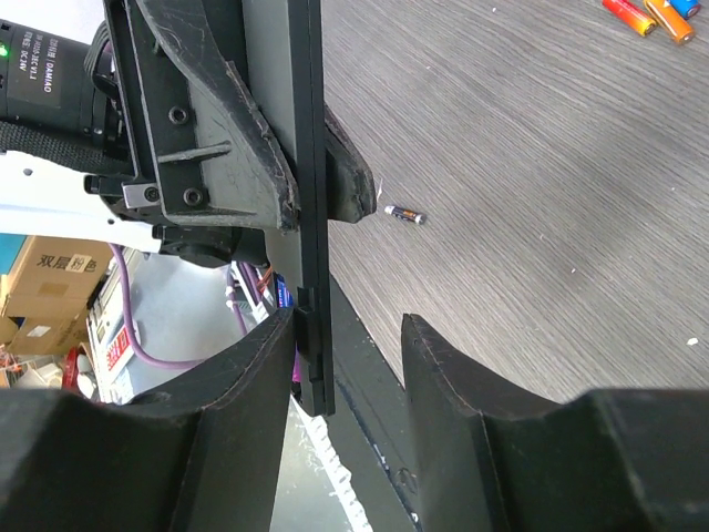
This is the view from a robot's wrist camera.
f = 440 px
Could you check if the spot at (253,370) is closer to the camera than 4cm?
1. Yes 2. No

2. No

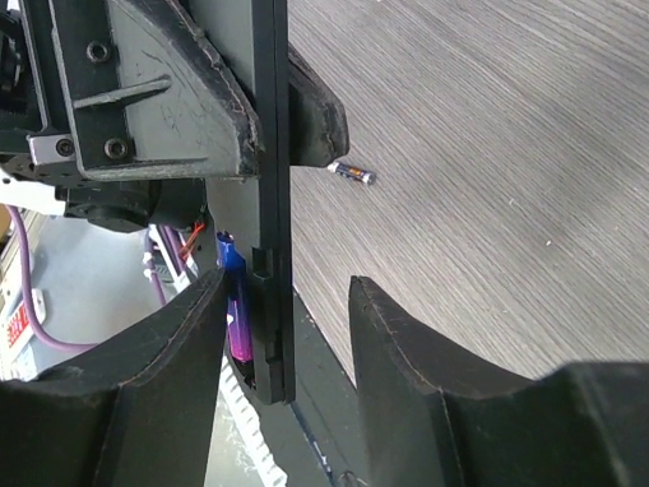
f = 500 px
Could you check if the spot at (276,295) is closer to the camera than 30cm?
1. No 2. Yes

2. Yes

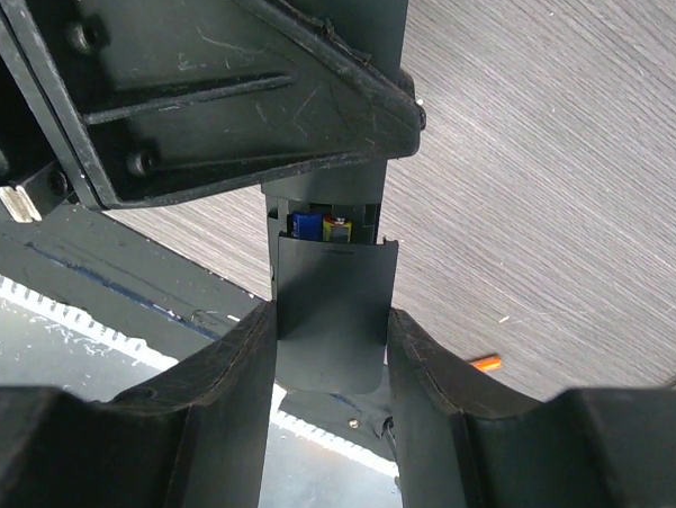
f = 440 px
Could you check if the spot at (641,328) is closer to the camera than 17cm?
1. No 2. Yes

1. No

